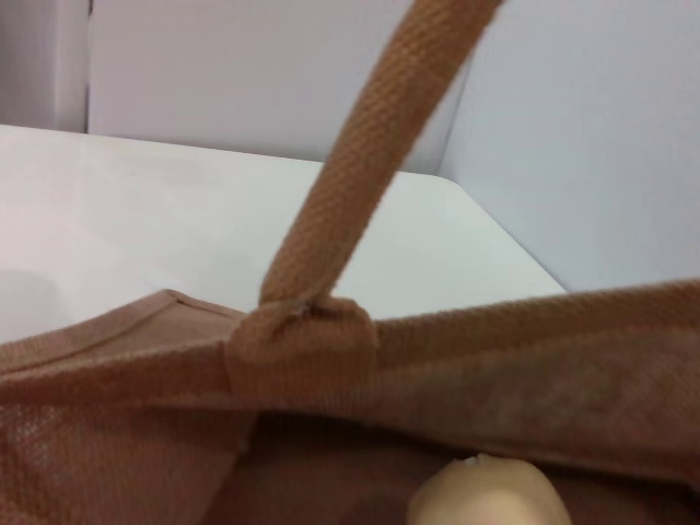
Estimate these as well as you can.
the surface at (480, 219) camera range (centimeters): 69.0
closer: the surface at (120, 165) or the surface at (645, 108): surface at (645, 108)
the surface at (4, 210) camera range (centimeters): 47.1
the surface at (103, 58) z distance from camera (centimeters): 64.0
